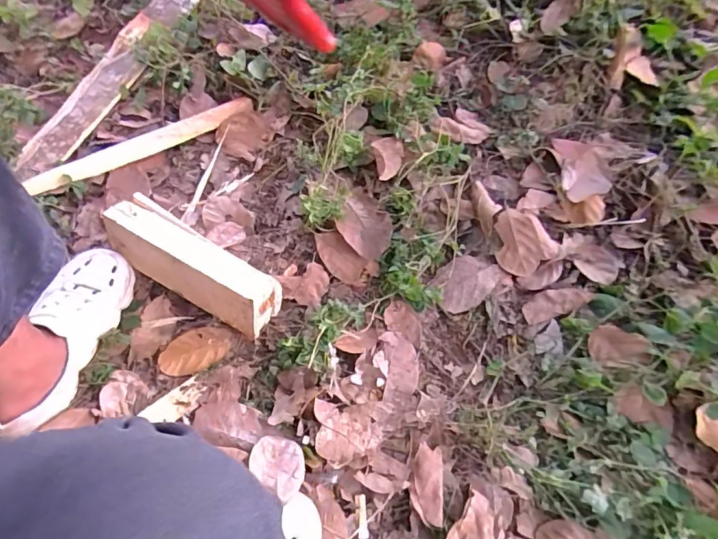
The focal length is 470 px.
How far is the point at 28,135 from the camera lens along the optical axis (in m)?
0.824

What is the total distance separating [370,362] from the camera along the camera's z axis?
0.632 m

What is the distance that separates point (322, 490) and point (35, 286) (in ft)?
1.370

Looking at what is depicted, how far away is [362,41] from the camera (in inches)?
34.89

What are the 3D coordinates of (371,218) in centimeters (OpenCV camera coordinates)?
(1.8, -7.9, 73.1)

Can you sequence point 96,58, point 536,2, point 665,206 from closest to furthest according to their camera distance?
point 665,206, point 96,58, point 536,2

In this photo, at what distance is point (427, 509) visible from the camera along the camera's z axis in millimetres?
545

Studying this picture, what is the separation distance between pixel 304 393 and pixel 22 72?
916mm

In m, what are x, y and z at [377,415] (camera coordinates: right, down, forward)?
(0.021, 0.185, 0.587)

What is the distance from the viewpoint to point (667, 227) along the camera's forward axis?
78.9 cm

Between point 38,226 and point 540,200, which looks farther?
point 540,200

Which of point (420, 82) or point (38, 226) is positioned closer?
point (38, 226)

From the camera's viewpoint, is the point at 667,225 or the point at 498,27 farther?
the point at 498,27

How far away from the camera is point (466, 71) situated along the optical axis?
937mm

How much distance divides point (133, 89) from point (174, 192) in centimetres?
27.7

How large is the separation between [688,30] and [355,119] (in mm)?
859

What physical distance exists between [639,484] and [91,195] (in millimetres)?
901

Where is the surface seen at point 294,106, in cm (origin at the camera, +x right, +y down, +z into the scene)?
(-12.2, -29.9, 85.2)

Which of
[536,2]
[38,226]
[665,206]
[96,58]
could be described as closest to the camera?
[38,226]

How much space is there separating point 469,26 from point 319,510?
0.918m

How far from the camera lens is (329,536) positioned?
543 mm

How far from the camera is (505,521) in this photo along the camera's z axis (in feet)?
1.832

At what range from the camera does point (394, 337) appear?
665 mm
